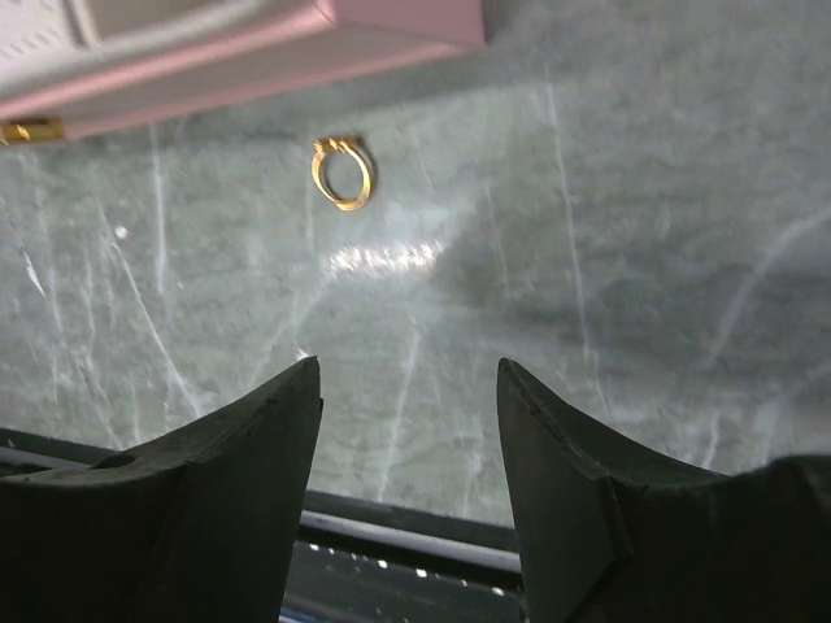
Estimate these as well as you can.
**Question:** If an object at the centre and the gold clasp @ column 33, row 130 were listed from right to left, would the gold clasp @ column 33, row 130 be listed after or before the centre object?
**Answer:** after

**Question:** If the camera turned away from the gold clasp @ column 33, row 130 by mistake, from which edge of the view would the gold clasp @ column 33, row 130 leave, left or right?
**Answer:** left

